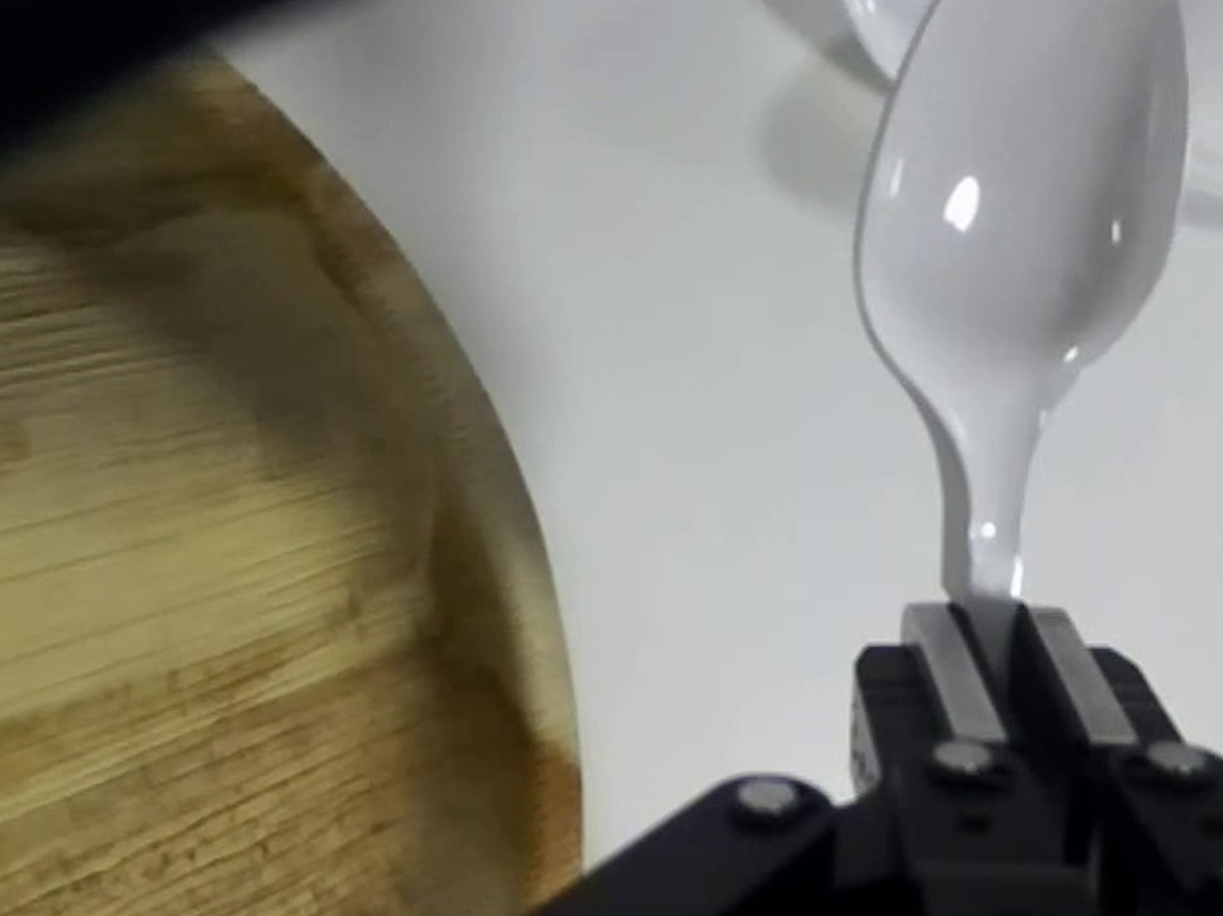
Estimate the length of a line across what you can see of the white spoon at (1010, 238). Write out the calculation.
Actual size ~ 3.8 cm
Edge pixels: (863, 199), (1157, 278)
Size in the image = sqrt((1157 - 863)**2 + (278 - 199)**2) = 304 px
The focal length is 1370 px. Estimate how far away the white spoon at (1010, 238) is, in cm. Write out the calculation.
Distance from the camera = focal length * actual size / size in the image = 1370 * 3.8 / 304 = 17.1 cm
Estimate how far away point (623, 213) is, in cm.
22.5
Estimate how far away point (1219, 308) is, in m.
0.269
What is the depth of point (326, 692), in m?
0.202
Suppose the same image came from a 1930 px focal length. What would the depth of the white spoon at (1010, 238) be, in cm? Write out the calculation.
Distance from the camera = focal length * actual size / size in the image = 1930 * 3.8 / 304 = 24.1 cm
